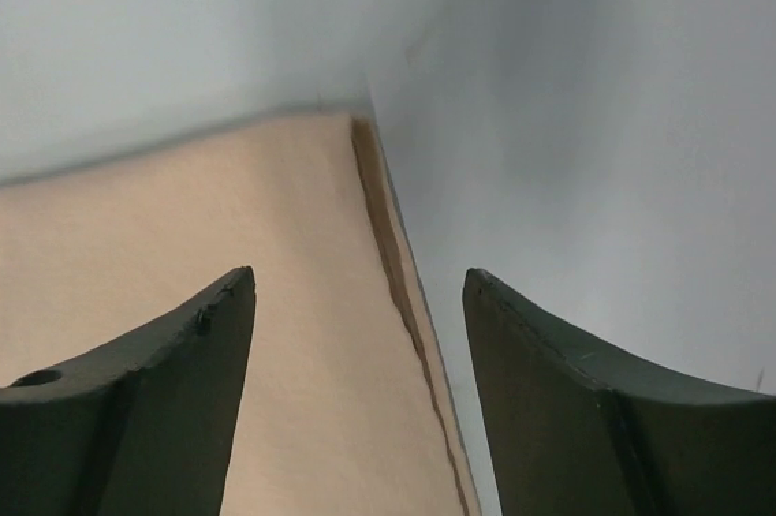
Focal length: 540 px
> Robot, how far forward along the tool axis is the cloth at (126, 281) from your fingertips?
0.070 m ahead.
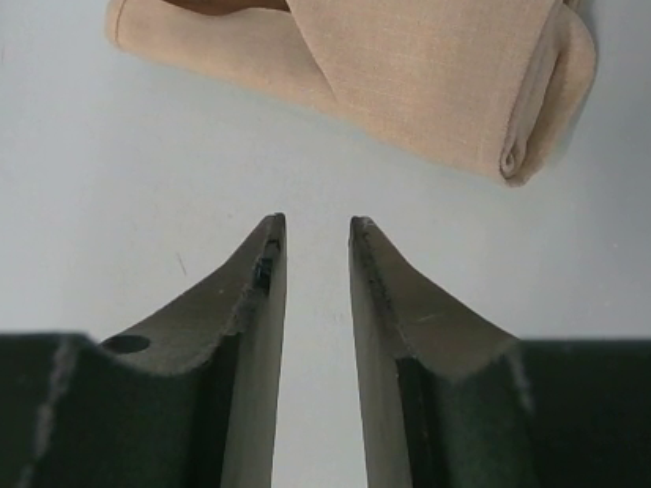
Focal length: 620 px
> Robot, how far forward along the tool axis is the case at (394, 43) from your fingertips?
0.110 m ahead.
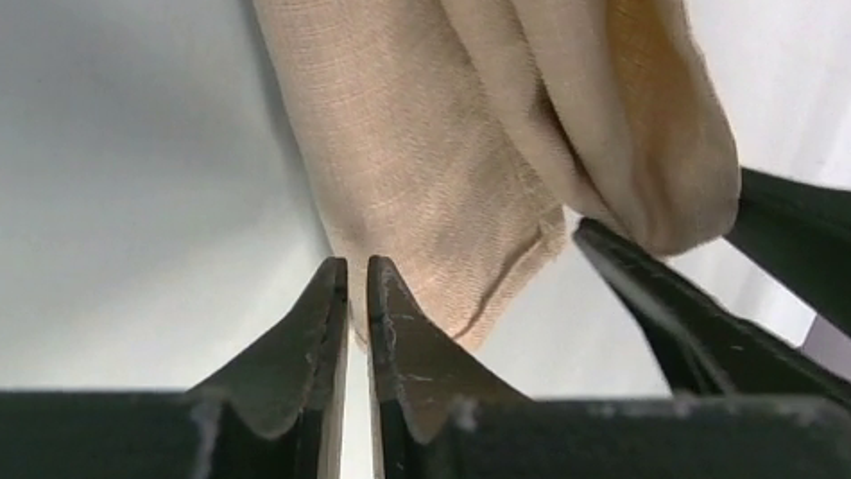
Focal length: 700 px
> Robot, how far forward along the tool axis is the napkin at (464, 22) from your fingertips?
0.052 m ahead.
